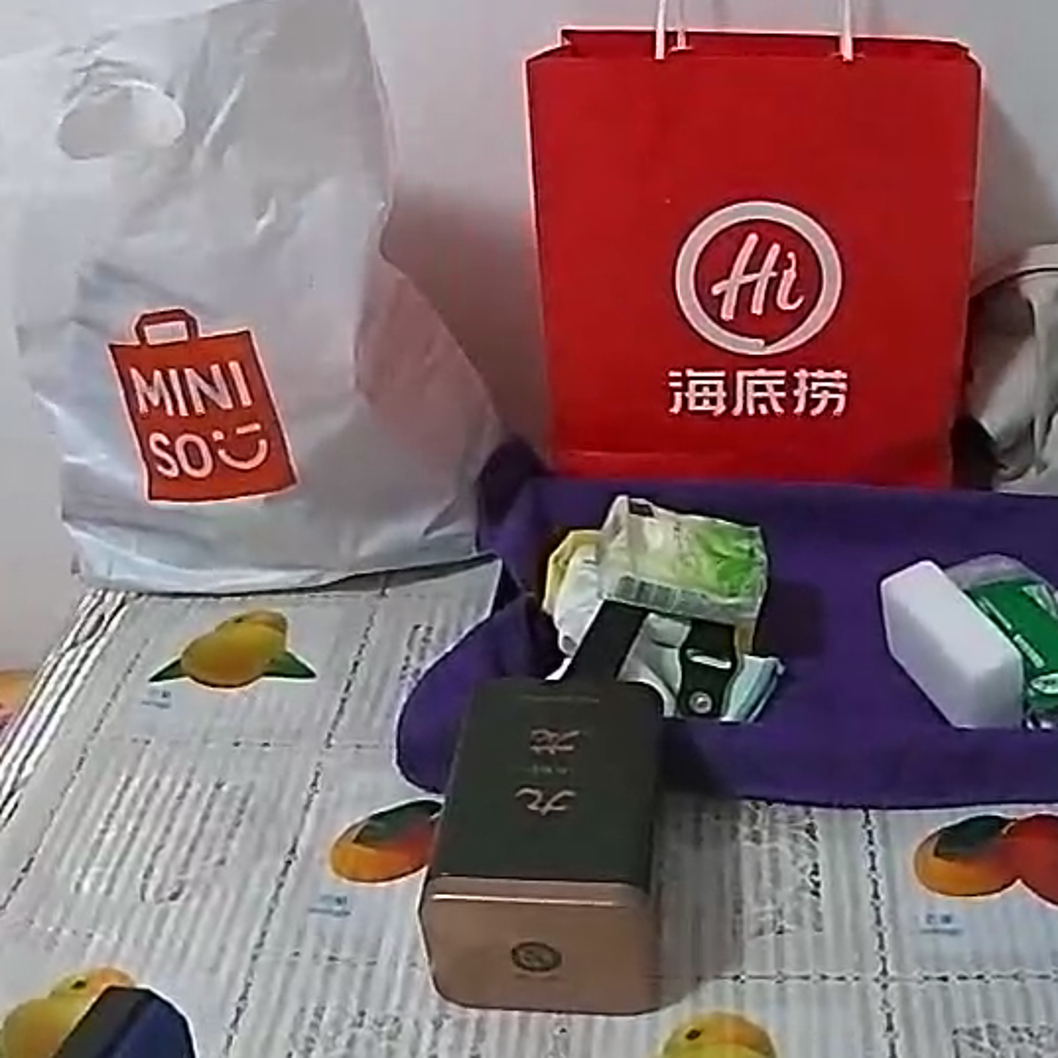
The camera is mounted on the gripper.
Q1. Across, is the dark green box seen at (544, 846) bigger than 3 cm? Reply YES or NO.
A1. YES

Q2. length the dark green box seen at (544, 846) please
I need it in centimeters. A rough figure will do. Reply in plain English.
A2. I'd put the dark green box seen at (544, 846) at 13 cm.

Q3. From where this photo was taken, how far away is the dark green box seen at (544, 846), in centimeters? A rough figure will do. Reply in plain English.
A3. It's 42 cm away.

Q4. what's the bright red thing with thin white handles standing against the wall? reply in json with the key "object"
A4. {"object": "paper shopping bag"}

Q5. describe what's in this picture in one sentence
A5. two shopping bags stand against a wall behind a purple fabric-looking tray of small items, with a dark tin-like box in front on a printed table cover.

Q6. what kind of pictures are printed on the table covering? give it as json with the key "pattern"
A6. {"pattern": "yellow and orange fruit with green leaves"}

